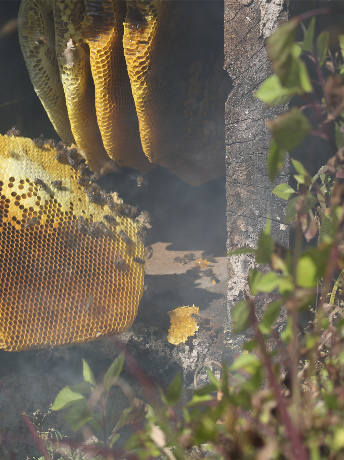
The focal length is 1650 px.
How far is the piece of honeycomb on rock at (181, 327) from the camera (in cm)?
116.4
